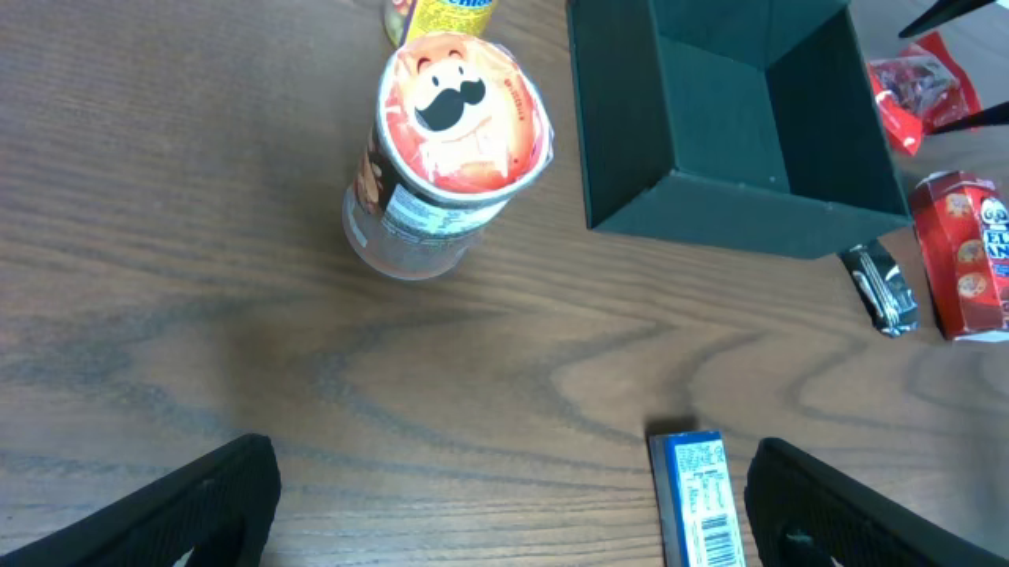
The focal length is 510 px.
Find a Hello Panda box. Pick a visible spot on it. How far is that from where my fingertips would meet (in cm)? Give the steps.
Where the fingertips would meet: pixel (502, 464), depth ≈ 9.5 cm
Hello Panda box: pixel (957, 207), depth ≈ 43.5 cm
Ahead = object depth - fingertip depth = 43.5 - 9.5 = 34.0 cm
Right of the fingertips ≈ 38.8 cm
Down from the fingertips ≈ -10.0 cm
Straight-line distance = √(ahead² + right² + down²) = √(34.0² + 38.8² + (-10.0)²) = 52.5 cm
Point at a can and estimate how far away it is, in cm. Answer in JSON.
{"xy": [461, 140], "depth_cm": 19.8}
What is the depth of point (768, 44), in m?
0.415
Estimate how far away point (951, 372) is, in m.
0.433
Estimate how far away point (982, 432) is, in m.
0.427
